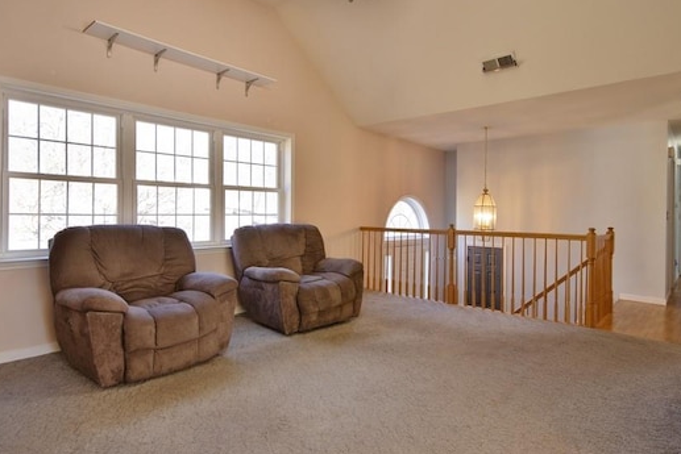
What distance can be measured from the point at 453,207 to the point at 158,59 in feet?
20.7

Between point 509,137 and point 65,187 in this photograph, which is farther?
point 509,137

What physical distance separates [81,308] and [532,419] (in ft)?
8.99

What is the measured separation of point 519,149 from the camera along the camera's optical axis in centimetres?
659

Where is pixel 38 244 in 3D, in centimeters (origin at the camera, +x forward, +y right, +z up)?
(312, -243, -14)

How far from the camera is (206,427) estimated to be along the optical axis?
6.94 feet

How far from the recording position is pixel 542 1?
339 cm

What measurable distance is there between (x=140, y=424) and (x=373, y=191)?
470cm

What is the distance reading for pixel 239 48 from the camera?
4296mm

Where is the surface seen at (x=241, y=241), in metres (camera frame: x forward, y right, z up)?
(4.09, -1.03, -0.15)

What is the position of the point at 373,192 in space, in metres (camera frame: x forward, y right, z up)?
(6.24, 0.52, 0.55)

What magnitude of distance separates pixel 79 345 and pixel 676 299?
7.03 metres

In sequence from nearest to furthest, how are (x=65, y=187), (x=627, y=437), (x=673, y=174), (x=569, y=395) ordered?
(x=627, y=437), (x=569, y=395), (x=65, y=187), (x=673, y=174)

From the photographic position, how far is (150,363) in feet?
8.59

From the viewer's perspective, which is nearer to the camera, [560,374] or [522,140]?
[560,374]

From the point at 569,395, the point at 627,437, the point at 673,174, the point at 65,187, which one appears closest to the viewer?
the point at 627,437

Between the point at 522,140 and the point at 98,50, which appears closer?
the point at 98,50

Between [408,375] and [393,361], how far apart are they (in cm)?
27

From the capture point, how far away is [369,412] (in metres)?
2.30

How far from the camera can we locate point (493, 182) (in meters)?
6.87

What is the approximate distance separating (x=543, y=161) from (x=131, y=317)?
6211mm

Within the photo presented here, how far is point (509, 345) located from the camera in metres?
3.47

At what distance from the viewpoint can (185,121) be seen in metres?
3.93
